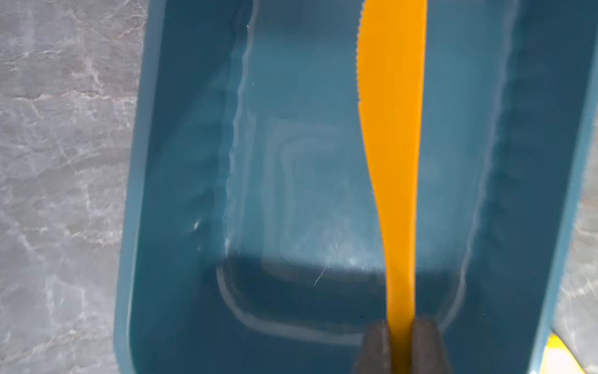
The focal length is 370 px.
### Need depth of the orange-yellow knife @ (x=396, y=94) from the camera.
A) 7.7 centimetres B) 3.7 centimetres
A

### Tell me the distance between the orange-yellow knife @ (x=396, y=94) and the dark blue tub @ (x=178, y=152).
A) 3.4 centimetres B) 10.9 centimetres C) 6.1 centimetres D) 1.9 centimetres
B

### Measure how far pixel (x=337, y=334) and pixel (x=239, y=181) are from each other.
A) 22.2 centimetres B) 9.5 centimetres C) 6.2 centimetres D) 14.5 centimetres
B

